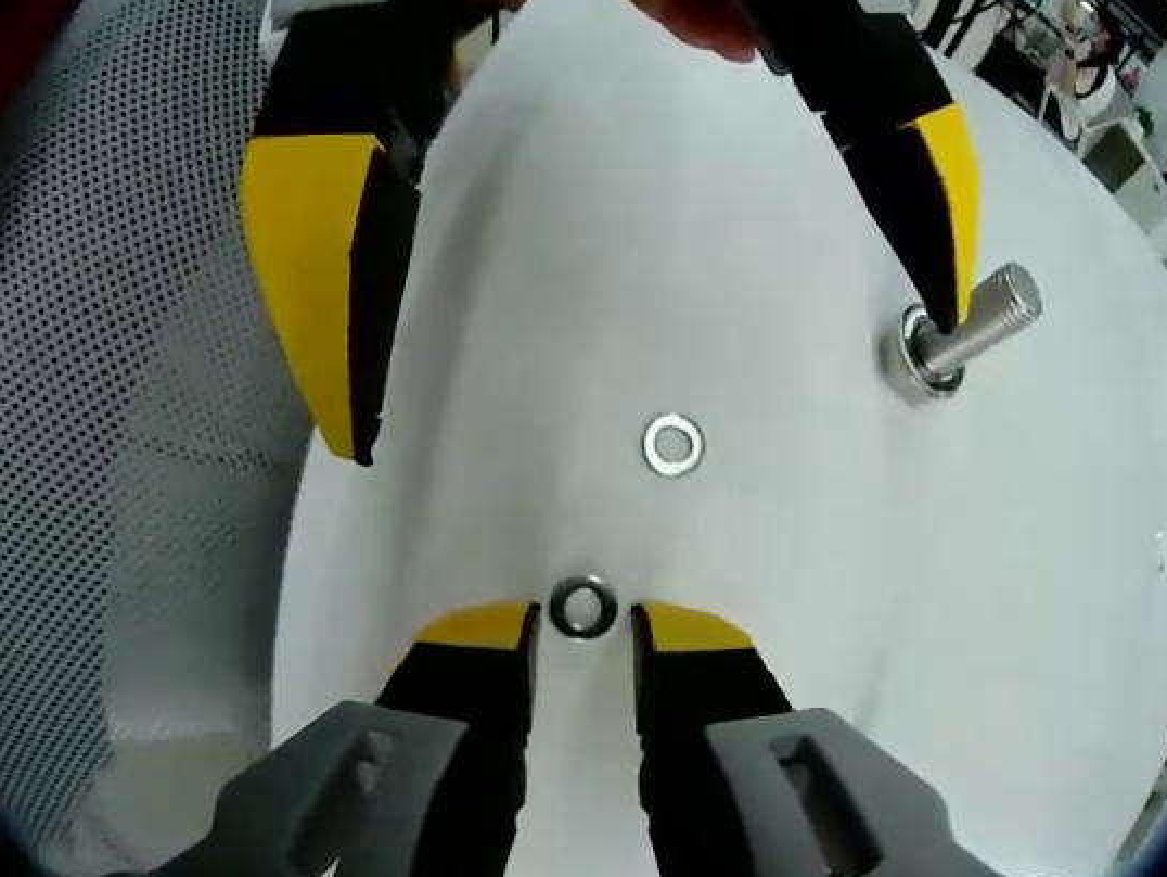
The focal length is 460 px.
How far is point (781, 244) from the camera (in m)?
0.156
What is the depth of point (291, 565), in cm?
12.5
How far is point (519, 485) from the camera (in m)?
0.132
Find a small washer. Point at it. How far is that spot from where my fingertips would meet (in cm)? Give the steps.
Where the fingertips would meet: pixel (581, 616), depth: about 12.5 cm
Small washer: pixel (669, 422), depth: about 13.7 cm
Ahead = object depth - fingertip depth = 13.7 - 12.5 = 1.2 cm
Right of the fingertips: about 2.7 cm
Down from the fingertips: about -5.7 cm
Total distance = sqrt(ahead^2 + right^2 + down^2) = sqrt(1.2^2 + 2.7^2 + (-5.7)^2) = 6.4 cm
